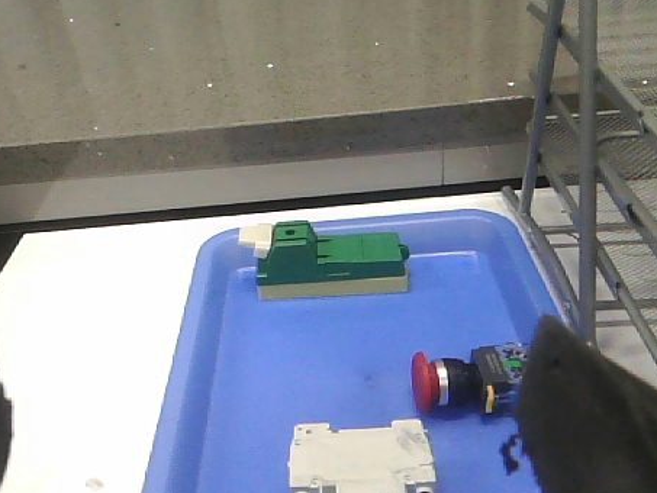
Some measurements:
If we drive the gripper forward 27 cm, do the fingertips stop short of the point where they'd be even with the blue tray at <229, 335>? yep
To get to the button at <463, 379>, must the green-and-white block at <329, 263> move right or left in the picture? right
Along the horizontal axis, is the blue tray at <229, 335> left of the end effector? yep
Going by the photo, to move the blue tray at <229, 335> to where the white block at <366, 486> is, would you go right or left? right
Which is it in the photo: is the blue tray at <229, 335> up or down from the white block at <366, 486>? up
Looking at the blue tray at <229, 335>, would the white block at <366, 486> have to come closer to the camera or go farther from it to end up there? farther
